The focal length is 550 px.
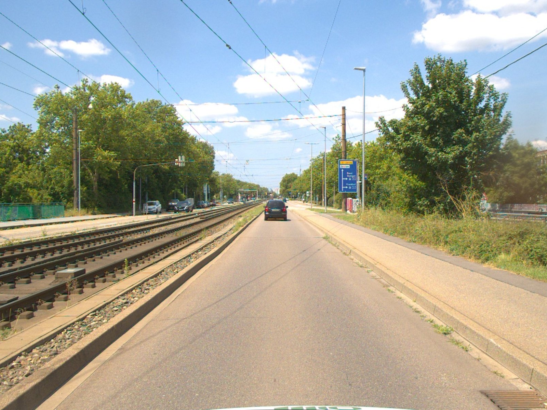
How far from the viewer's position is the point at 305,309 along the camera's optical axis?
319 inches

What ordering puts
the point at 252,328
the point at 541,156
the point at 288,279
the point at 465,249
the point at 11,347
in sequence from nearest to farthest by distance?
the point at 11,347 < the point at 252,328 < the point at 288,279 < the point at 465,249 < the point at 541,156

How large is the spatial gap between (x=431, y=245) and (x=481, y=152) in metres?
4.52

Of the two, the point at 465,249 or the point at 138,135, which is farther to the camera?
the point at 138,135

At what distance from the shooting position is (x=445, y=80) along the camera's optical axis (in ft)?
61.4

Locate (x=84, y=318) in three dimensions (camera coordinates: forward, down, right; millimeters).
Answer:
(6423, 1251, -2167)

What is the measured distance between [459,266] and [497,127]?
865cm

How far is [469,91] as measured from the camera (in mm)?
18640

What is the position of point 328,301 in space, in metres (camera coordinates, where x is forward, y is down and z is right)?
(8.67, 1.45, 0.86)

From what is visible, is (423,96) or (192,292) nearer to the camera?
(192,292)

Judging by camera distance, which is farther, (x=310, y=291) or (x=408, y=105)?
(x=408, y=105)

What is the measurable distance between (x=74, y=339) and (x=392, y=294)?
5579 mm

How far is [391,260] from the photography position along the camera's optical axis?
13151mm

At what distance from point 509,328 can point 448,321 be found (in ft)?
3.95

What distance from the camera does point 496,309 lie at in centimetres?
708

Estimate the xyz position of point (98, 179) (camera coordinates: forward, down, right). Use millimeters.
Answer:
(72028, -3146, -22585)

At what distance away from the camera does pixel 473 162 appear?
18.5 m

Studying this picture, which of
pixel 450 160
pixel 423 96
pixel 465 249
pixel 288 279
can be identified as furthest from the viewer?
pixel 423 96

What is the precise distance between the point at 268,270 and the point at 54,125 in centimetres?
5579

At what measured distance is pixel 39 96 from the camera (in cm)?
6467

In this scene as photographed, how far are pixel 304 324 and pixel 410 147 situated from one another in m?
13.2

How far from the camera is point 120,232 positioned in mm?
28524

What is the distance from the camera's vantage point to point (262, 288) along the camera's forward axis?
9.83 m
